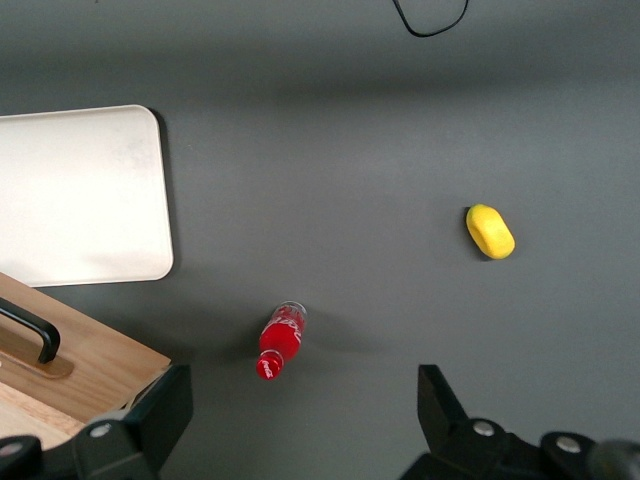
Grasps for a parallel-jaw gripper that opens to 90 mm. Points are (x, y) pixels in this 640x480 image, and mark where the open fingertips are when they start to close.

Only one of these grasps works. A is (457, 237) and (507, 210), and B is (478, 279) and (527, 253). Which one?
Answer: A

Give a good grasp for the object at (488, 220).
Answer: [[466, 245], [506, 216]]

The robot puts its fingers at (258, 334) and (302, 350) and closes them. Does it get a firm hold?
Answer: No

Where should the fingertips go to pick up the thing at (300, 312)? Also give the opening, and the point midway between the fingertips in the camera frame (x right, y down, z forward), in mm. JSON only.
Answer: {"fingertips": [[253, 345], [294, 365]], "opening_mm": 55, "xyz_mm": [-61, 137, 459]}

